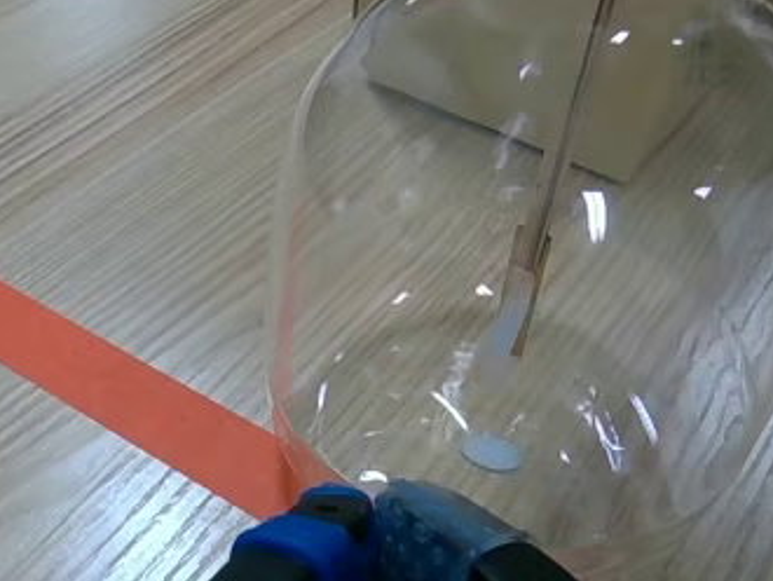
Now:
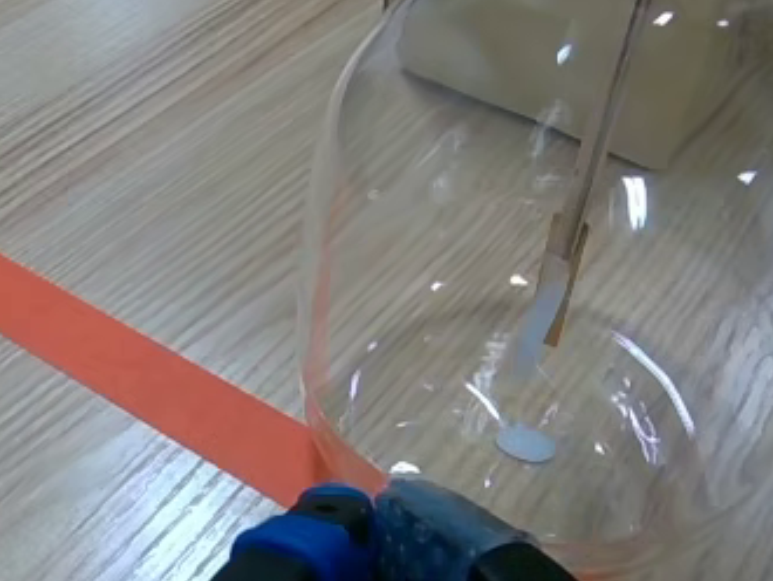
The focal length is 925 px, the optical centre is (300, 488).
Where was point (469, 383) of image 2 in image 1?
[437, 392]
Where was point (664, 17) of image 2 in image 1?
[620, 36]
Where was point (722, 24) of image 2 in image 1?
[677, 43]
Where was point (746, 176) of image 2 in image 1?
[702, 191]
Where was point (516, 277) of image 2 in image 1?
[482, 288]
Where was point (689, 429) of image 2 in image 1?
[653, 438]
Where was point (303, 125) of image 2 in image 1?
[273, 136]
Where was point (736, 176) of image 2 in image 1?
[693, 191]
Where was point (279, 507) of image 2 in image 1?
[248, 516]
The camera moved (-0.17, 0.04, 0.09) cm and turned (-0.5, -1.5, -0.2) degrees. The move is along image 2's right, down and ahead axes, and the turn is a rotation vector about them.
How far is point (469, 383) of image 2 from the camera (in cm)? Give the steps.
Match in image 1: (437, 392)
Lens distortion: small
With the camera's turn undone = (437, 392) rotated by (0.5, 1.5, 0.2) degrees = (462, 384)
Parallax in x = 462 - 469 = -7 px, too small to triangulate
Depth by eye ≈ 20.7 cm
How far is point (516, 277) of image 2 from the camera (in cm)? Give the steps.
Match in image 1: (482, 288)
Lens distortion: small
With the camera's turn undone = (482, 288) rotated by (0.5, 1.5, 0.2) degrees = (508, 279)
Parallax in x = 508 - 516 = -8 px, too small to triangulate
Depth by eye ≈ 22.8 cm
